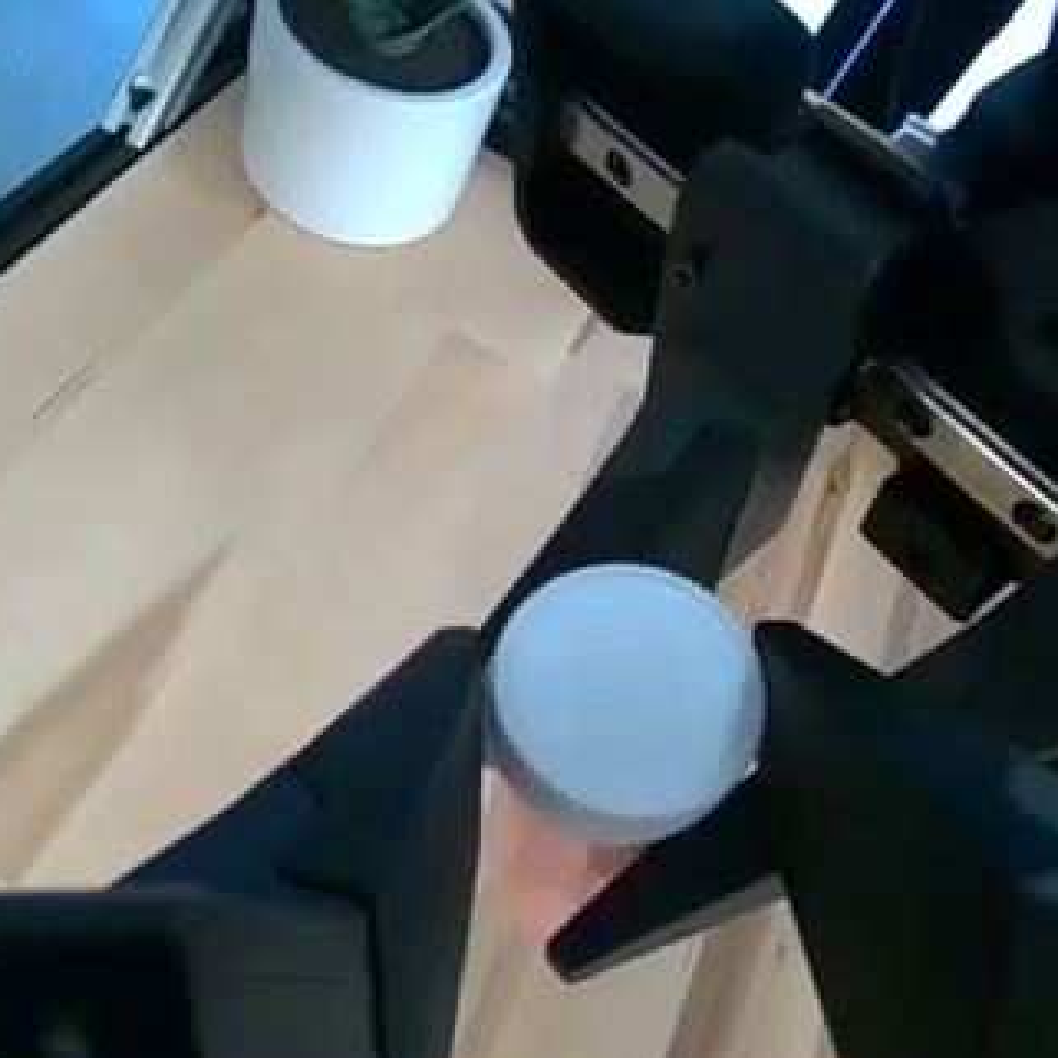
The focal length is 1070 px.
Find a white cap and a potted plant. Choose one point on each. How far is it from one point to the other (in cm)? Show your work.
White cap: pixel (621, 680), depth ≈ 9.9 cm
Potted plant: pixel (380, 34), depth ≈ 38.4 cm
Difference in the image plane ≈ 19.2 cm
Depth difference = 38.4 − 9.9 = 28.5 cm
Distance = √(difference in the image plane² + depth difference²) = √(19.2² + 28.5²) = 34.4 cm
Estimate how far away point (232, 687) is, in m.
0.324
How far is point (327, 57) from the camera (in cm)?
38.5
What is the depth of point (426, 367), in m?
0.413
